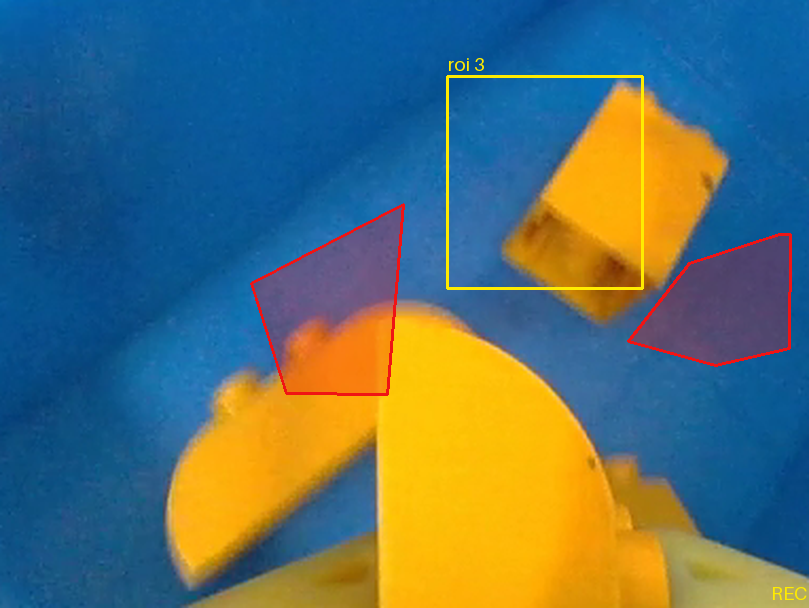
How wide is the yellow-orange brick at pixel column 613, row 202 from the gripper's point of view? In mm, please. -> 32 mm.
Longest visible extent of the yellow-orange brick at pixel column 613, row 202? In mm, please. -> 49 mm.
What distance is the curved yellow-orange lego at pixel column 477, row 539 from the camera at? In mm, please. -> 68 mm.
